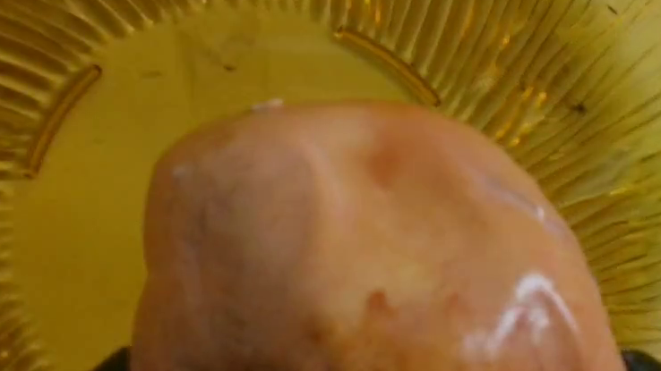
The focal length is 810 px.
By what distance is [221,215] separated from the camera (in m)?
0.086

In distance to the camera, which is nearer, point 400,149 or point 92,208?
point 400,149

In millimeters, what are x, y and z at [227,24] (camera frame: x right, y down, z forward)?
(-21, -33, 170)

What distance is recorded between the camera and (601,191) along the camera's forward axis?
183 mm

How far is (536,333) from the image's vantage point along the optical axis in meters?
0.085

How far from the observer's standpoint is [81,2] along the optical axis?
0.164 meters

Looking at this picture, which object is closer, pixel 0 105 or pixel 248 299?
pixel 248 299

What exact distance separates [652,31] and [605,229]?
4.5cm

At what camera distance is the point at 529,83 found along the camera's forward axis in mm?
179

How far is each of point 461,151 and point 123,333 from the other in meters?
0.108

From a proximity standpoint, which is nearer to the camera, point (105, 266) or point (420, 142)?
point (420, 142)

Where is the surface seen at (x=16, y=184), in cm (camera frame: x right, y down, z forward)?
(-6.4, 0.0, 16.9)

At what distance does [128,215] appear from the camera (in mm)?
172

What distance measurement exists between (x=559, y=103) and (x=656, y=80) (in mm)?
21

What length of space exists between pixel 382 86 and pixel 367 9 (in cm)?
1.7

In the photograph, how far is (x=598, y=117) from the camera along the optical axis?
180mm

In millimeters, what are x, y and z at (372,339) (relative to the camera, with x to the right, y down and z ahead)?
(4, 15, 80)

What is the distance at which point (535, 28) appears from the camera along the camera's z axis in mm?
175

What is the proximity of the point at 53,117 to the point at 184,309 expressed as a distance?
3.75 inches

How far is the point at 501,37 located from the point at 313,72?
0.137ft

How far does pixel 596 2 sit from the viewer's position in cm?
17.3
